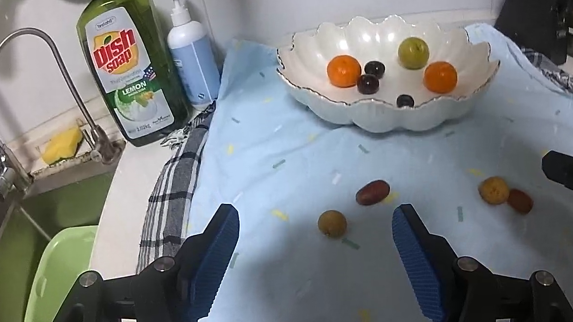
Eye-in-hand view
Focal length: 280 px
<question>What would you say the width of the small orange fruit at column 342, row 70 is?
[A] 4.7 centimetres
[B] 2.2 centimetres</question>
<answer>A</answer>
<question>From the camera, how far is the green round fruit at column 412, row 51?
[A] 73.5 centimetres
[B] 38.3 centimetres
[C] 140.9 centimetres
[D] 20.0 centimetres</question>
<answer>B</answer>
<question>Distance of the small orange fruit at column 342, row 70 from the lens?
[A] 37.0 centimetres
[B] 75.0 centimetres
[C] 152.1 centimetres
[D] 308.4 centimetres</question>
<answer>A</answer>
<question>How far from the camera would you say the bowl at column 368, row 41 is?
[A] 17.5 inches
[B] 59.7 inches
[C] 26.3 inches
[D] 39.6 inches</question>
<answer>A</answer>
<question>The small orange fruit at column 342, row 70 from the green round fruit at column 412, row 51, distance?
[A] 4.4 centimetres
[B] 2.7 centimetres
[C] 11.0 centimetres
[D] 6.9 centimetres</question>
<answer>C</answer>
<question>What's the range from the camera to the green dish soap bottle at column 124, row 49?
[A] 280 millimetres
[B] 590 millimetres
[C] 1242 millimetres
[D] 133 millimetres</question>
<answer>A</answer>
